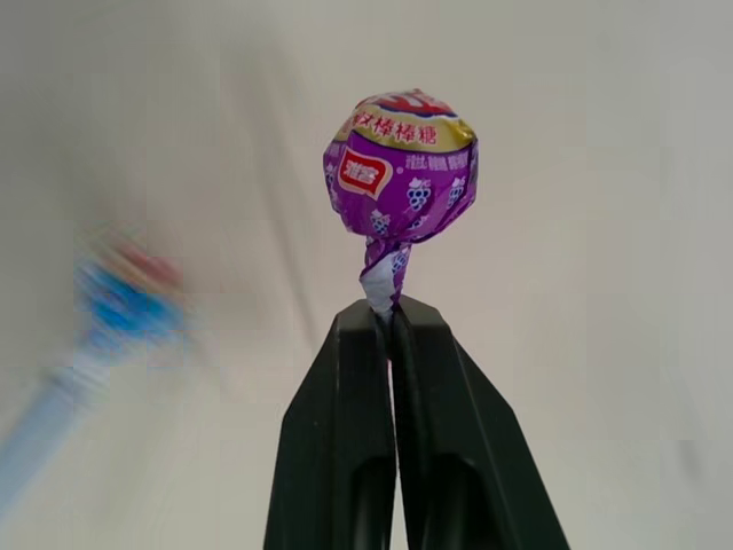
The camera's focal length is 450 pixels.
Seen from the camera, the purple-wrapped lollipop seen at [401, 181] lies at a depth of 8.0 cm.
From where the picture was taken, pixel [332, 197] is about 8.8 cm away.
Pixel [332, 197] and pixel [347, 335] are 2.7 cm apart.
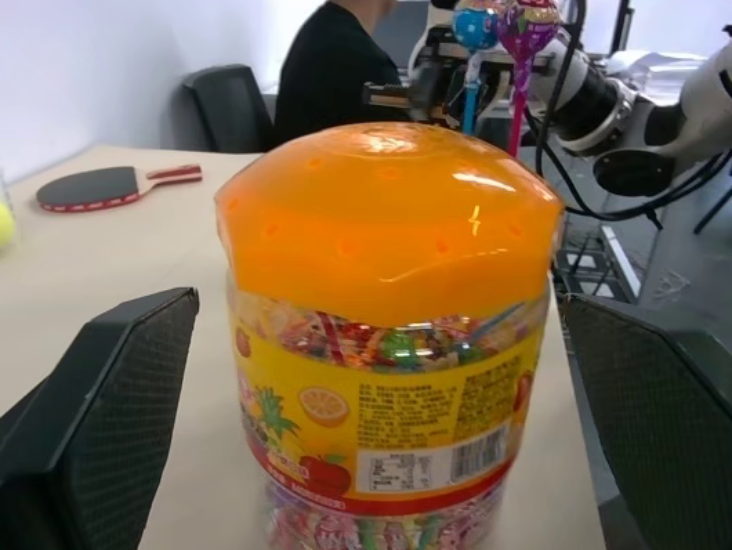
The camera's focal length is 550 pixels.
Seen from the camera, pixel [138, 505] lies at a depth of 7.2 cm.
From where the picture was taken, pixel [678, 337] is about 7.5 cm away.
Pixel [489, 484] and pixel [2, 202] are 56.1 cm apart.
